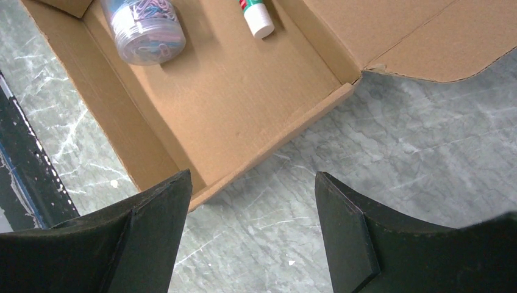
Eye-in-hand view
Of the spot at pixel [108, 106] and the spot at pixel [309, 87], the spot at pixel [309, 87] is lower.
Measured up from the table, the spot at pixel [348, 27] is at 0.061 metres.
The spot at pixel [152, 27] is 0.053 metres above the table.
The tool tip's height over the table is 0.098 metres.
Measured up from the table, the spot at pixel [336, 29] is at 0.062 metres.
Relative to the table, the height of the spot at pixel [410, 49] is 0.071 metres.
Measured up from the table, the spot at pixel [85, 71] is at 0.032 metres.
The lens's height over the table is 0.237 metres.
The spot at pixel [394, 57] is 0.069 metres above the table.
